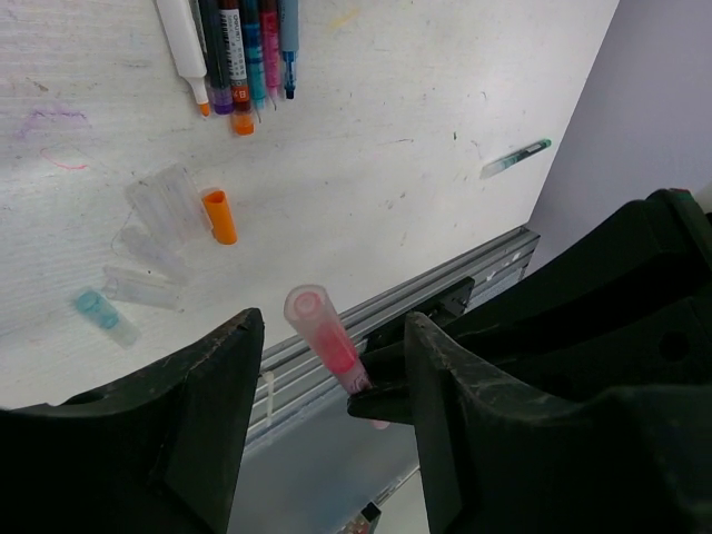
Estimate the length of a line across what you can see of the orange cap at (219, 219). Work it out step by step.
Real size ≈ 3.2 cm
Edge pixels: (212, 189), (226, 244)
Size in pixels = √((226 - 212)² + (244 - 189)²) = 57 px
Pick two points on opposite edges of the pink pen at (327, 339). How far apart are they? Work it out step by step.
Real size ≈ 1.2 cm
Edge pixels: (311, 348), (345, 330)
Size in pixels = √((345 - 311)² + (348 - 330)²) = 38 px
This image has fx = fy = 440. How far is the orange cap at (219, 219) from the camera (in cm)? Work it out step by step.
Depth = focal length × real size / size in pixels = 440 × 3.2 / 57 = 24.7 cm
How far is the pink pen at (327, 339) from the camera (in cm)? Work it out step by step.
Depth = focal length × real size / size in pixels = 440 × 1.2 / 38 = 13.9 cm
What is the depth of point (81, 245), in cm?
20.3
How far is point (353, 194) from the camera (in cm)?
32.7
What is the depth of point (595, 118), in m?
0.579
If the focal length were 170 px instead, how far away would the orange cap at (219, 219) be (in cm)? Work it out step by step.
Depth = focal length × real size / size in pixels = 170 × 3.2 / 57 = 9.5 cm
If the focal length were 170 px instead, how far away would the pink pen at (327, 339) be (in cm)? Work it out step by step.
Depth = focal length × real size / size in pixels = 170 × 1.2 / 38 = 5.4 cm
